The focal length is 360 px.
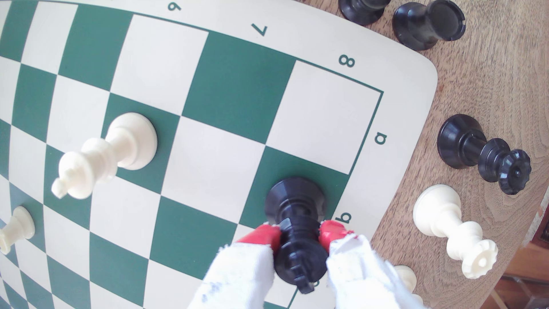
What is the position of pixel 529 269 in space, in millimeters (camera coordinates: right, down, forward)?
(904, 406, 943)

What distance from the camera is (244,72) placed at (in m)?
0.133

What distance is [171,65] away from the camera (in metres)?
0.132

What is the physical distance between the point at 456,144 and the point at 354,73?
51 mm

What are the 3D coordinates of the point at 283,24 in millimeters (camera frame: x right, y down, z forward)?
(-2, -53, 128)

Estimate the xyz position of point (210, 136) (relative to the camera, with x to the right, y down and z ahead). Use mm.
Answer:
(-32, -10, 139)

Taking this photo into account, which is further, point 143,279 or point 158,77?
point 143,279

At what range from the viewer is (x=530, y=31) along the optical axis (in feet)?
0.411

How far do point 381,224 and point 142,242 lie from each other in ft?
0.369

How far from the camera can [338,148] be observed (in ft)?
0.461

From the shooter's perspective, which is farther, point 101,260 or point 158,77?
point 101,260

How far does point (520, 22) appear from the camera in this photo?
0.124 meters

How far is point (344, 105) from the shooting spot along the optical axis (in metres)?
0.136

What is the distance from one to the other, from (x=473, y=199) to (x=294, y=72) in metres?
0.104

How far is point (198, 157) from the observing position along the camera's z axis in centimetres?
14.2

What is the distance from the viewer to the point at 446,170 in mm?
145

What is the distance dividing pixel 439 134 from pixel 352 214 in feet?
0.169

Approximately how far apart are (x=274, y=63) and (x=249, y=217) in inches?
2.55

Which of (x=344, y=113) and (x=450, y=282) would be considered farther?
(x=450, y=282)

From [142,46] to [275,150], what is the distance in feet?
0.237

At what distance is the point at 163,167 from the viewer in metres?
0.143
